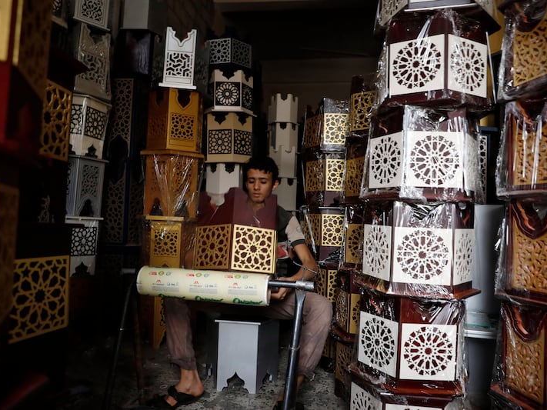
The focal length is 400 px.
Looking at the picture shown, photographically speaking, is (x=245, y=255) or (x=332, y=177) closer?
(x=245, y=255)

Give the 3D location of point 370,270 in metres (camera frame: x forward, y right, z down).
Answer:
(1.70, 0.41, 0.27)

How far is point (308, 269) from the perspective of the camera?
2.13 m

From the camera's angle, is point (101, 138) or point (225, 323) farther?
point (101, 138)

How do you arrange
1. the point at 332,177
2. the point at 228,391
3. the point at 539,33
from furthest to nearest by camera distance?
the point at 332,177
the point at 228,391
the point at 539,33

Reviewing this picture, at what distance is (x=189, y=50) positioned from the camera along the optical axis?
2821mm

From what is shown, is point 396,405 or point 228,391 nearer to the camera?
point 396,405

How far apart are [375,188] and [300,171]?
8.73ft

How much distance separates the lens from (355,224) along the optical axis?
217 centimetres

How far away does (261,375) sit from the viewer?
2.18 meters

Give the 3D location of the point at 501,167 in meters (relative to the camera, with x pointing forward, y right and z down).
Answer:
(1.58, 0.88, -0.15)

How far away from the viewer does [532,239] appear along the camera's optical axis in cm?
146

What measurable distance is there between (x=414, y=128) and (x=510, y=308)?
776 millimetres

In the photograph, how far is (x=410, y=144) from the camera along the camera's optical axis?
5.01ft

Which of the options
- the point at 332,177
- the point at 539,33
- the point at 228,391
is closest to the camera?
the point at 539,33

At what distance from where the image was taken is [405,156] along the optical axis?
1.52 m

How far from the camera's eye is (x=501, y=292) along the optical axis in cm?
155

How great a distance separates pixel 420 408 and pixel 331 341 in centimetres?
98

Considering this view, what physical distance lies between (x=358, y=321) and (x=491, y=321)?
0.76m

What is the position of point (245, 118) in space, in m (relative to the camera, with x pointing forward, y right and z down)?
(3.36, -0.24, -0.73)

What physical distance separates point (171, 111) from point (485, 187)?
2037 mm

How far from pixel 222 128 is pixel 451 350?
7.76 ft

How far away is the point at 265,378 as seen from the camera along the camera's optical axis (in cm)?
230
